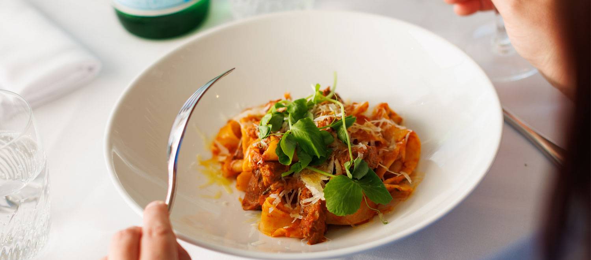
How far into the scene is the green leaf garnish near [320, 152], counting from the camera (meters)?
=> 0.467 m.
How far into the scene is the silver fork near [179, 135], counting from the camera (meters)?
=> 0.481 m.
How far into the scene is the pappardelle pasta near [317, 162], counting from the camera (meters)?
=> 0.476 m.
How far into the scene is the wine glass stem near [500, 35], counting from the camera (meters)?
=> 0.631 m.
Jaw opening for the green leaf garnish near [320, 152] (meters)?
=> Approximately 0.059 m.
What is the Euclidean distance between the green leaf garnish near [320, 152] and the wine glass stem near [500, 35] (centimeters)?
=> Estimated: 24.9 cm.
